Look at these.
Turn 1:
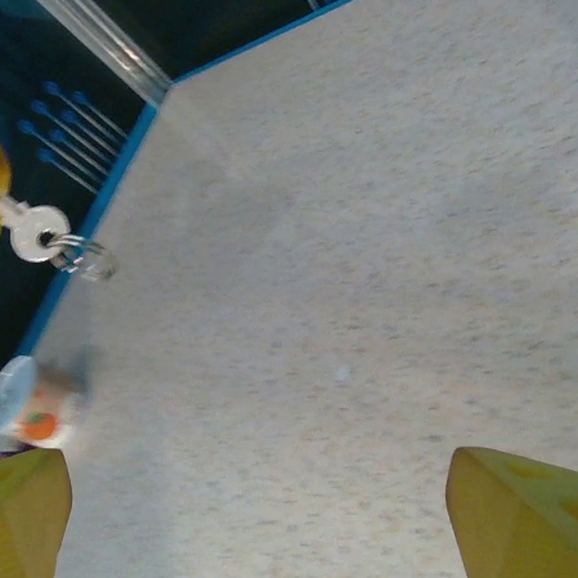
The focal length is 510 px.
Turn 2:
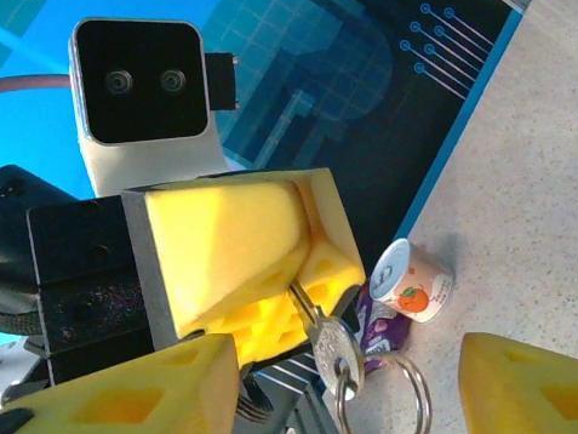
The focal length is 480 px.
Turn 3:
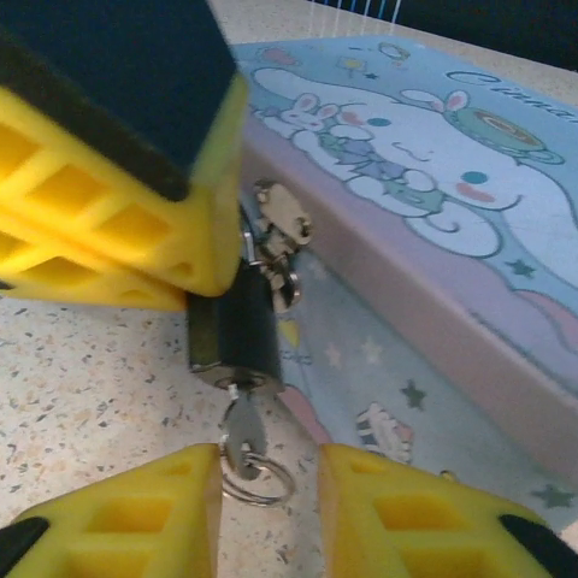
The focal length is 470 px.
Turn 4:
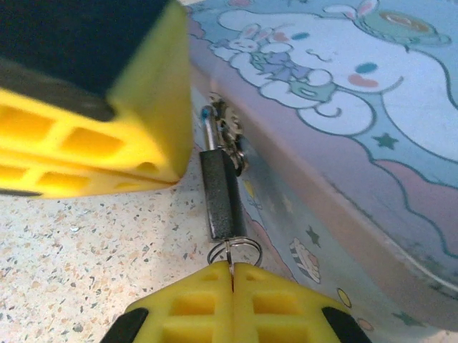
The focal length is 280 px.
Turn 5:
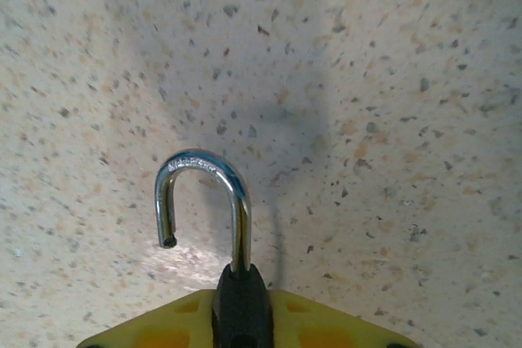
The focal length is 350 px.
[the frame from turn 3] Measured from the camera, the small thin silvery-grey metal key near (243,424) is 9.8 centimetres away.
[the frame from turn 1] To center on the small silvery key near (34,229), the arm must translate left.
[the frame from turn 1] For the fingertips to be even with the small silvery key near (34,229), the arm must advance 6.9 centimetres.
